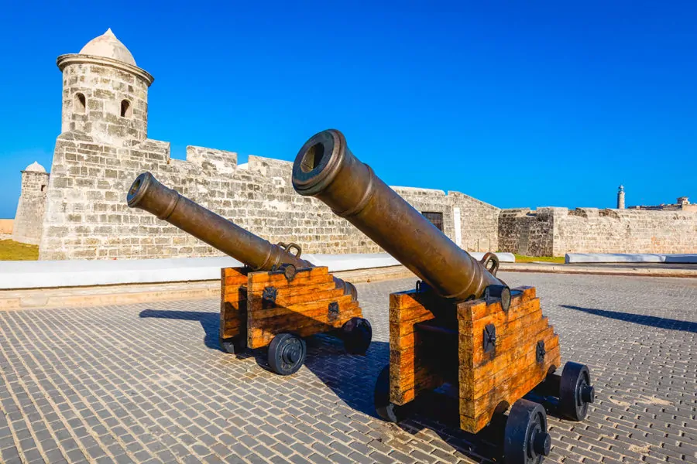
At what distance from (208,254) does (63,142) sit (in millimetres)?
4177

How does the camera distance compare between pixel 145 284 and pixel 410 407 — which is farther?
pixel 145 284

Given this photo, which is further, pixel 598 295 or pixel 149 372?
pixel 598 295

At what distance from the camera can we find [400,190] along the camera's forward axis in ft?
58.1

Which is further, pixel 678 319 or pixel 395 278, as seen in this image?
pixel 395 278

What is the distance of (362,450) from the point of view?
8.98ft

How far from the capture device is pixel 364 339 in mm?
4906

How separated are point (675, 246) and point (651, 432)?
26.5 meters

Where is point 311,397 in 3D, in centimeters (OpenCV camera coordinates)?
(-33, 147, 365)

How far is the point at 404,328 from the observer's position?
2.79 meters

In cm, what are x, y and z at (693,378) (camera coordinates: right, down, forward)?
(345, 147, 412)

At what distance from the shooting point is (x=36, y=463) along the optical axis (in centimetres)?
253

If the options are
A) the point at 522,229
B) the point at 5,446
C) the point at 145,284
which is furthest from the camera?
the point at 522,229

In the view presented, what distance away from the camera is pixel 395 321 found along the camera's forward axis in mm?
2775

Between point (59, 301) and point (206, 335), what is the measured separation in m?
3.59

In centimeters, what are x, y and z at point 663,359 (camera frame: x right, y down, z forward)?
(363, 148, 476)

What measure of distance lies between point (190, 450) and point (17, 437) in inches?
49.4

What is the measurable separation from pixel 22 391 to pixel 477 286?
13.0 feet

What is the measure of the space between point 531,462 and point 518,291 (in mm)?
1117

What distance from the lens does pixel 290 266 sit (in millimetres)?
4625

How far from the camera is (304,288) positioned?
4.80 metres

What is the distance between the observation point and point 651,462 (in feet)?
8.48

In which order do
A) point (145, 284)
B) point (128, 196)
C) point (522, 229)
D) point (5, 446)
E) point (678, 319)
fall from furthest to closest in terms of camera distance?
point (522, 229) > point (145, 284) > point (678, 319) > point (128, 196) > point (5, 446)
